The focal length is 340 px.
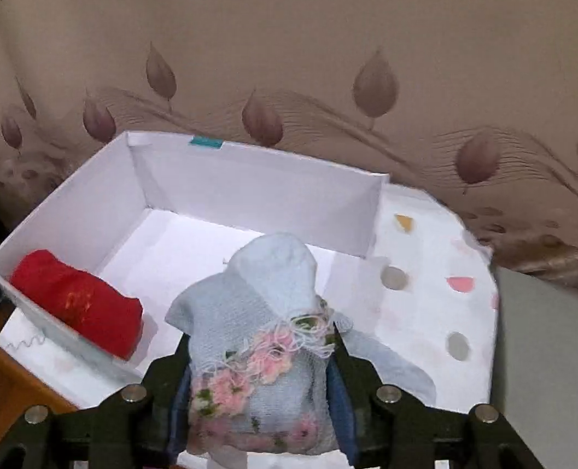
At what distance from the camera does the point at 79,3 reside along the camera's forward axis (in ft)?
1.065

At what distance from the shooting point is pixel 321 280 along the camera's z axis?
0.351m

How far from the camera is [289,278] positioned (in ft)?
0.357

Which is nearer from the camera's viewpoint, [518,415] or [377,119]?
[518,415]

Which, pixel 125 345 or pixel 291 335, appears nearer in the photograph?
pixel 291 335

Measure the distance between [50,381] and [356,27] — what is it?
483 millimetres

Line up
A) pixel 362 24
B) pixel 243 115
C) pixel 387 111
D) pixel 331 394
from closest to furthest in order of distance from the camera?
pixel 331 394 → pixel 362 24 → pixel 387 111 → pixel 243 115

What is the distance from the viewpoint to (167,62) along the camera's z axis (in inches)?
15.76

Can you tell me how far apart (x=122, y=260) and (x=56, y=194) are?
11.8 centimetres

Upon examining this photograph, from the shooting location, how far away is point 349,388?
0.080 m

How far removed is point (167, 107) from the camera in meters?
0.466

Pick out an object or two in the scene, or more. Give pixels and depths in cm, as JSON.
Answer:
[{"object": "open white box", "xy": [256, 185], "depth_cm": 34.8}, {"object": "leaf-patterned curtain", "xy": [321, 26], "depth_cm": 31.9}, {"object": "folded red garment", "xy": [78, 302], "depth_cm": 23.8}, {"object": "pale blue knitted garment", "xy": [261, 305], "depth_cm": 10.3}]

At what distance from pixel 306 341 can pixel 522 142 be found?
395mm

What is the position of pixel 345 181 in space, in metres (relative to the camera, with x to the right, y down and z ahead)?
(0.053, -0.050, 0.311)

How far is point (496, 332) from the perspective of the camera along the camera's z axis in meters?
0.352

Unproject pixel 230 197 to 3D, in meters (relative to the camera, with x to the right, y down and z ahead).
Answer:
(-0.065, -0.042, 0.370)

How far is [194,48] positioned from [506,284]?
524 mm

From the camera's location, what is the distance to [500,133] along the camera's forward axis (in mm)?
335
